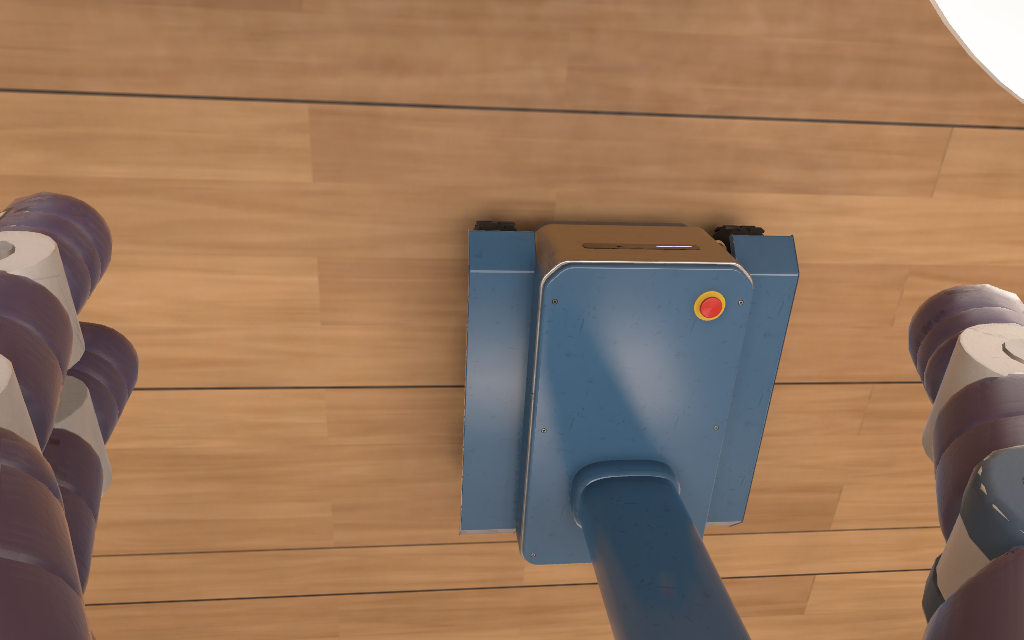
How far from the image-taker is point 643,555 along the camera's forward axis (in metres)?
1.031

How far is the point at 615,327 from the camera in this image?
111.6 centimetres

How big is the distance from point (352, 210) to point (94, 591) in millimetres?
994

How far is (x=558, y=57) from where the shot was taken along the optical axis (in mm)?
1196

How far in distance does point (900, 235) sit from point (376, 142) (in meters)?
0.967

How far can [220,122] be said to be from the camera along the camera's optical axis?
1.182 meters

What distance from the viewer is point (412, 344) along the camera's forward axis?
54.71 inches

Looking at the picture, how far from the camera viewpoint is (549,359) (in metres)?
1.127

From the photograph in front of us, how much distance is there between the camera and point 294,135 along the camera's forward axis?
1203 mm

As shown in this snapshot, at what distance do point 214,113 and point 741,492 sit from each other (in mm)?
1098

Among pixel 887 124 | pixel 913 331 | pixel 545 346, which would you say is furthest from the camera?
pixel 887 124

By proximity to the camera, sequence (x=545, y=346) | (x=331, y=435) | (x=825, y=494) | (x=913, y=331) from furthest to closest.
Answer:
(x=825, y=494)
(x=331, y=435)
(x=545, y=346)
(x=913, y=331)

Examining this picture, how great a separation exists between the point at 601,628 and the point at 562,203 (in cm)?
104.3

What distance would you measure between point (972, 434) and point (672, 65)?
48.13 inches

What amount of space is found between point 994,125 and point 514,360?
94.6cm

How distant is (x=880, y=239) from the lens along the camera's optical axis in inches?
55.22

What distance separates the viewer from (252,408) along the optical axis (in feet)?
4.628

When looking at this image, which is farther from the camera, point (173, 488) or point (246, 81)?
point (173, 488)

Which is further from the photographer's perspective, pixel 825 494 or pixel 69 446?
pixel 825 494

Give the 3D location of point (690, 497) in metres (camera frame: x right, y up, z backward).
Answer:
(0.300, -0.298, -1.269)

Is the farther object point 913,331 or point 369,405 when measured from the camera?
point 369,405

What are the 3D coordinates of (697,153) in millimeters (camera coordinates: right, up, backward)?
(317, 284, -1290)

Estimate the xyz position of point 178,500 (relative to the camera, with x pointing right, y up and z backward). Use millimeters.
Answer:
(-654, -354, -1482)
